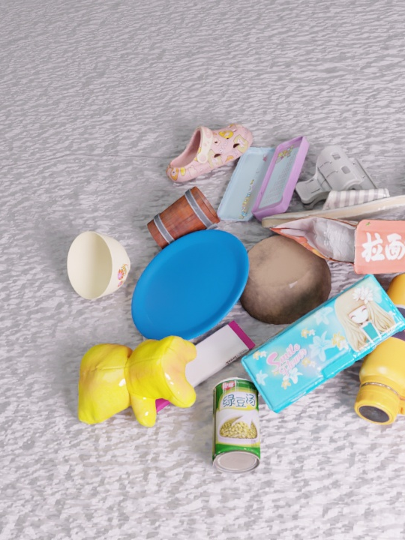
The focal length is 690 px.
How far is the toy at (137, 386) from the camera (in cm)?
102.8
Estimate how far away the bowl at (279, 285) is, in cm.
114.9
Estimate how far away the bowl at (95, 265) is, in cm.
121.7
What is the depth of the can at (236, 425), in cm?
97.4
